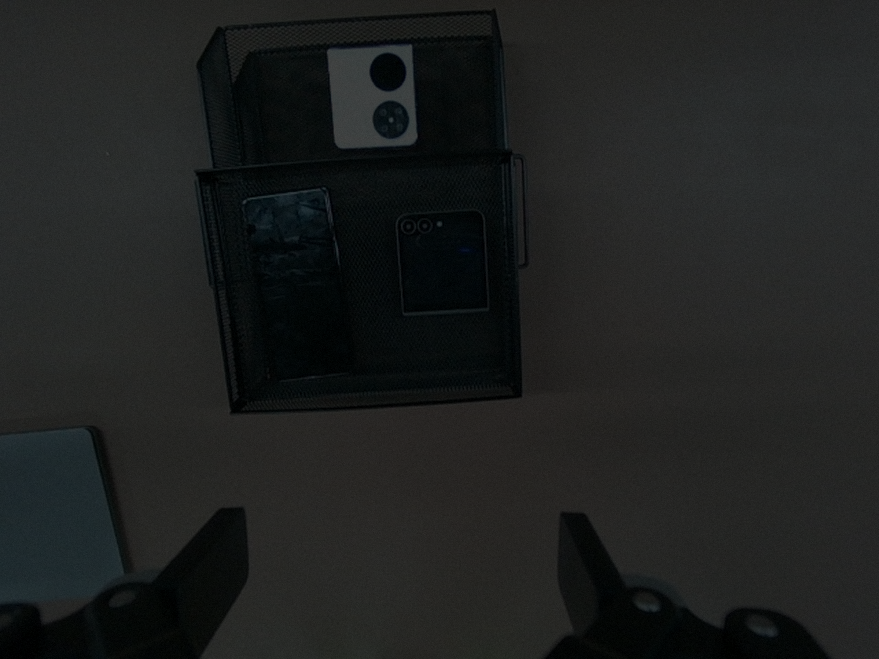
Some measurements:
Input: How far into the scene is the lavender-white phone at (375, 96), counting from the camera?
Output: 47 cm.
